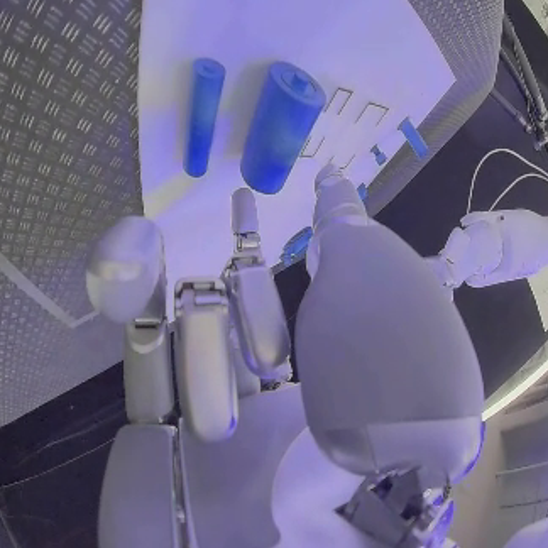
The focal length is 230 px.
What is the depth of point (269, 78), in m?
0.10
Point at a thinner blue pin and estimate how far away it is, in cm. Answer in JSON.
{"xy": [205, 114], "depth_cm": 8.7}
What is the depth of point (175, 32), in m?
0.06
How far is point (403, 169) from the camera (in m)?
0.51
